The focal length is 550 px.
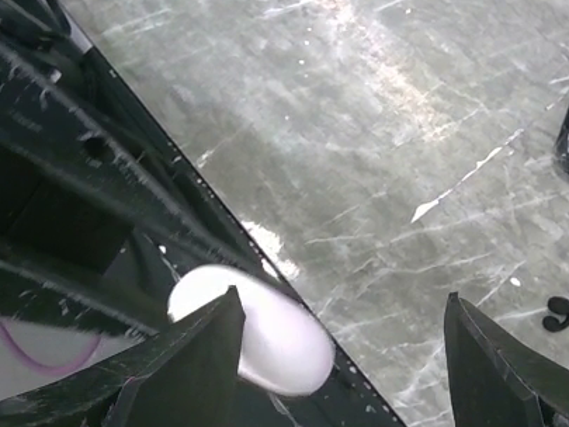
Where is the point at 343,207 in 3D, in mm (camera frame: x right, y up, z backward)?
(46, 5, -425)

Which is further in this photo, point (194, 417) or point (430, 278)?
point (430, 278)

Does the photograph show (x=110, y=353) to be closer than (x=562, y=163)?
No

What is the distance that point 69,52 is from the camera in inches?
18.29

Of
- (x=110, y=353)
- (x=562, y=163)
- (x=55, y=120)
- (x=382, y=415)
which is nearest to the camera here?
(x=55, y=120)

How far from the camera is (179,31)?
0.459m

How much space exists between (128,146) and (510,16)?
322 mm

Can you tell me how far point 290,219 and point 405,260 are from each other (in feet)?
0.310

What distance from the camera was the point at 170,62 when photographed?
45.9 cm

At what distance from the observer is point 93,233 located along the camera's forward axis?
0.216 m

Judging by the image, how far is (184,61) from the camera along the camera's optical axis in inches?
17.98

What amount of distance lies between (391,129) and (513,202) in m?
0.108

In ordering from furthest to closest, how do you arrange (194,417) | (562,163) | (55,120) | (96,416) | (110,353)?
1. (110,353)
2. (562,163)
3. (55,120)
4. (194,417)
5. (96,416)

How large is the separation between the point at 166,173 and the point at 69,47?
297mm

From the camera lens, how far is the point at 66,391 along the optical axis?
0.288 feet

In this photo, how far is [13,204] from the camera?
0.187 m

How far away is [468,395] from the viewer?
0.355 ft

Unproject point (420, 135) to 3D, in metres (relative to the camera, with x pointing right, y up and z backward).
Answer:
(0.104, 0.059, -0.414)

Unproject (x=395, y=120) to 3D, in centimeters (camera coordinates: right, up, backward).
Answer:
(8.5, 7.1, -41.9)

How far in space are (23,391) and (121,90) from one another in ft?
0.840

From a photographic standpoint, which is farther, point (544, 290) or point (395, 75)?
point (395, 75)

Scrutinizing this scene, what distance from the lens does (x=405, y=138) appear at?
41.6 centimetres

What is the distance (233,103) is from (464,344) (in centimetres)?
36.0
